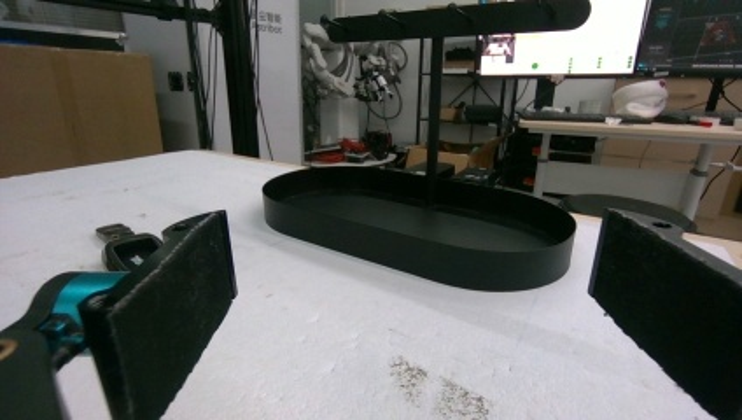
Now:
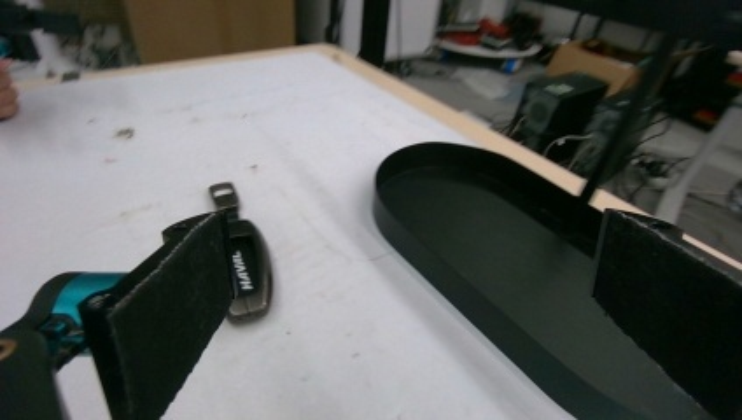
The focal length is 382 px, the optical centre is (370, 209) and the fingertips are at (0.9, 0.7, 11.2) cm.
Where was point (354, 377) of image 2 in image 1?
[270, 306]
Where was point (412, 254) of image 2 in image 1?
[306, 229]
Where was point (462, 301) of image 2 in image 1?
[356, 244]
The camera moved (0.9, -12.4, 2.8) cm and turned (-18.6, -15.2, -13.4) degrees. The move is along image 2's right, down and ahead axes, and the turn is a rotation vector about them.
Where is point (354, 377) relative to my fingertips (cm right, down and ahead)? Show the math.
Match in image 1: (270, 306)
Lens distortion: small
Without the rotation = (270, 306) rotated by (18.6, 15.2, 13.4) degrees = (370, 166)
Disparity in y = 166 - 377 = -211 px
Pixels from centre = 166 - 209 = -43 px
Depth = (focal length * move down - pixels from centre * move ahead) / disparity = (382 * (-12.4) - (-43) * 2.8) / (-211) = (-4736.8 - (-120.4)) / (-211) = -4616.4 / (-211) = 21.9 cm
Right of the camera = (x - centre x) * depth / focal length = (354 - 370) * 21.9 / 382 = -0.9 cm
Down from the camera = (y - centre y) * depth / focal length = (377 - 209) * 21.9 / 382 = 9.6 cm
From the fingertips = (right, down, depth) - fingertips = (-0.9, 9.6, 21.9) - (0.9, 0.7, 11.2) = (-1.8, 8.9, 10.7) cm
Between the fingers? no
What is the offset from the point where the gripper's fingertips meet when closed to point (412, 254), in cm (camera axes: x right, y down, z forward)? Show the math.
Match in image 1: (306, 229)
Lens distortion: small
Without the rotation = (306, 229) rotated by (18.6, 15.2, 13.4) degrees = (420, 99)
Disparity in y = 99 - 254 = -155 px
Pixels from centre = 99 - 209 = -110 px
Depth = (focal length * move down - pixels from centre * move ahead) / disparity = (382 * (-12.4) - (-110) * 2.8) / (-155) = (-4736.8 - (-308)) / (-155) = -4428.8 / (-155) = 28.6 cm
Right of the camera = (x - centre x) * depth / focal length = (412 - 370) * 28.6 / 382 = 3.1 cm
Down from the camera = (y - centre y) * depth / focal length = (254 - 209) * 28.6 / 382 = 3.4 cm
From the fingertips = (right, down, depth) - fingertips = (3.1, 3.4, 28.6) - (0.9, 0.7, 11.2) = (2.2, 2.7, 17.4) cm
Between the fingers? no
